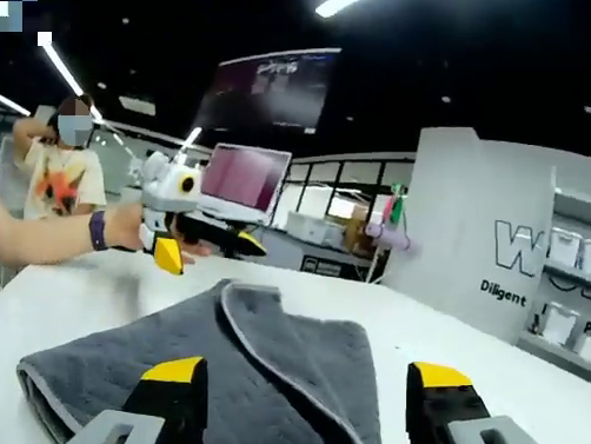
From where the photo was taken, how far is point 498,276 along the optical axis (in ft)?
6.01

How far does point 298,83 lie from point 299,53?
0.15 metres

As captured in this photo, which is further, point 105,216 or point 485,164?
point 485,164

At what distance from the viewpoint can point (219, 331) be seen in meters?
0.23

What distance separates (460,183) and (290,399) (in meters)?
2.91

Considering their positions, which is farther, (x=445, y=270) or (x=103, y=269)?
(x=445, y=270)

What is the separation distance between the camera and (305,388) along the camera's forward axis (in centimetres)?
16.6

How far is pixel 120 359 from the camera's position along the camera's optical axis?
0.411 ft

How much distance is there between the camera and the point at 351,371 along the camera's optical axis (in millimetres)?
228

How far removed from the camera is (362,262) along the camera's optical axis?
2.66 meters

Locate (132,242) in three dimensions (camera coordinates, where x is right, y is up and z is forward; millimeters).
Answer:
(-243, -23, 314)

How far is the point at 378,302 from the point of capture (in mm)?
712

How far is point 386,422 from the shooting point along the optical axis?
0.566 feet

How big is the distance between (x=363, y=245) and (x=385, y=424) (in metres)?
2.84

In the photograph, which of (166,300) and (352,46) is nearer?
(166,300)

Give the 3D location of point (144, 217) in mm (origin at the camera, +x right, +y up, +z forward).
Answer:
(-194, 11, 278)

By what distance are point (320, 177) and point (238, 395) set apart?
17.770 feet

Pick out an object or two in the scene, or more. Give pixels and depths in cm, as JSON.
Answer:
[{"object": "table", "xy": [500, 370], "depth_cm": 32.5}, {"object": "laptop", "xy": [246, 181], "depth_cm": 88.1}, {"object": "towel", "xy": [264, 370], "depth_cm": 18.8}]
